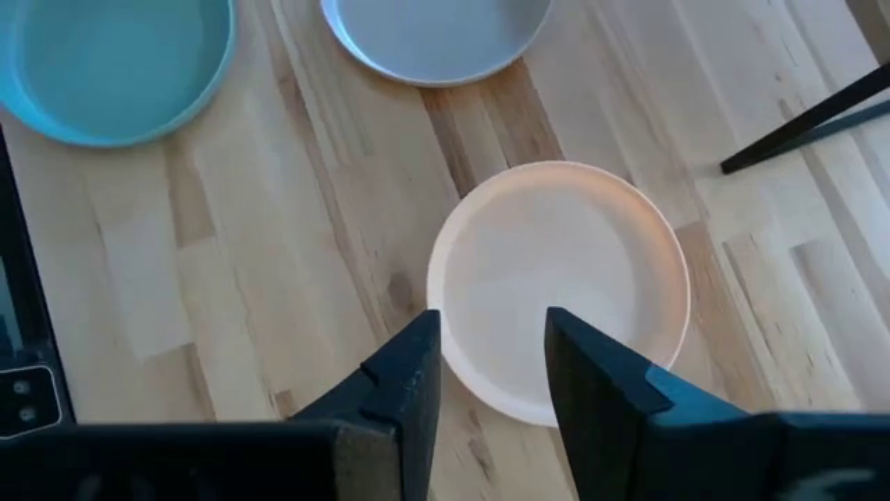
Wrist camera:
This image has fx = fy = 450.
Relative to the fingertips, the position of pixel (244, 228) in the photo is higher.
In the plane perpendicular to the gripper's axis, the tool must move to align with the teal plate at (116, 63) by 28.0 centimeters left and 7.1 centimeters up.
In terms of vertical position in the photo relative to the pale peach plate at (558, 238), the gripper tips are further down.
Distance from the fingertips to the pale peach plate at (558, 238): 24.5 centimeters.
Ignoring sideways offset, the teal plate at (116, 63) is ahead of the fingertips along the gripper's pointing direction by 28.9 centimeters.
